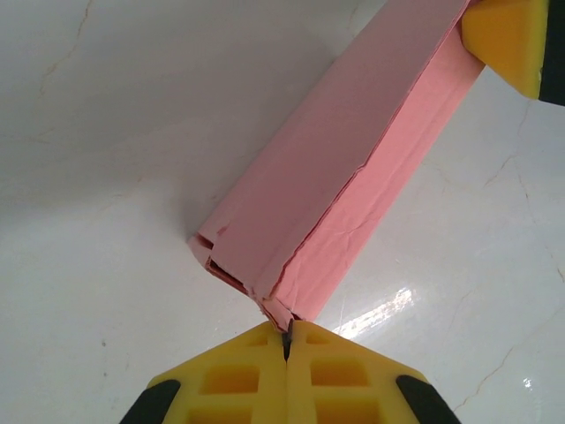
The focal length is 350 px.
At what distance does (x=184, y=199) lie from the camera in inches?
7.92

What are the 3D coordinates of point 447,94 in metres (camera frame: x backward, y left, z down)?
(-0.135, -0.064, -0.046)

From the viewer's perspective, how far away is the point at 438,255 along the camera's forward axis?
253mm

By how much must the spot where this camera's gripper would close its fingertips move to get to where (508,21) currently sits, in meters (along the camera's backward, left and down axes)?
(-0.021, -0.074, -0.098)

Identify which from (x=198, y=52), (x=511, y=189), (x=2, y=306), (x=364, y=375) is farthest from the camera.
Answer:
(x=511, y=189)

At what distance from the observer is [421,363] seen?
248mm

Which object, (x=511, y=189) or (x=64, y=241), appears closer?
(x=64, y=241)

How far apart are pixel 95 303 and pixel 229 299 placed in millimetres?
73

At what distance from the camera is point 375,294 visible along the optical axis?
0.779 feet

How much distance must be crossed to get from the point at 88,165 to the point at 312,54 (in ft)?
0.501

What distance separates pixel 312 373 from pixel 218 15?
0.210 m

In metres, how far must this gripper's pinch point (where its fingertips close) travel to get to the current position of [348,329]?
0.150

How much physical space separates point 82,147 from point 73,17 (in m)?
0.071

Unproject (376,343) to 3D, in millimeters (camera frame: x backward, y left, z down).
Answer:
(-237, -64, 90)

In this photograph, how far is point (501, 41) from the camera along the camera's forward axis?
0.120 meters

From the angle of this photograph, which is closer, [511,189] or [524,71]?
[524,71]

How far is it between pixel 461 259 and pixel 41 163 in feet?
0.916

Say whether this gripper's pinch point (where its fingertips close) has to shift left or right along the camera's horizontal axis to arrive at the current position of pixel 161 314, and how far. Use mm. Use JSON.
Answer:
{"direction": "left", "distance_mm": 70}

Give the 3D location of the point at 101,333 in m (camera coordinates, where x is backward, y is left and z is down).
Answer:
(-0.187, 0.098, 0.066)

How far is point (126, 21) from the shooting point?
193 millimetres

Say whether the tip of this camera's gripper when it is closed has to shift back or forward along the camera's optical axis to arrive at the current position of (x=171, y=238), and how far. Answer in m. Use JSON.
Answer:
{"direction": "forward", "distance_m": 0.105}

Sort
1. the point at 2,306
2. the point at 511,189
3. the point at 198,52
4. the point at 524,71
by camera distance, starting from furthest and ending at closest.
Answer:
1. the point at 511,189
2. the point at 198,52
3. the point at 2,306
4. the point at 524,71

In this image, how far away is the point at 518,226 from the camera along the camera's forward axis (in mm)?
277

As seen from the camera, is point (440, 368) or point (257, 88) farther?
point (440, 368)

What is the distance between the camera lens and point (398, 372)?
2.53 inches

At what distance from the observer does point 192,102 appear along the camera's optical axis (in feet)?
0.667

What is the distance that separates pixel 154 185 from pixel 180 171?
0.054 ft
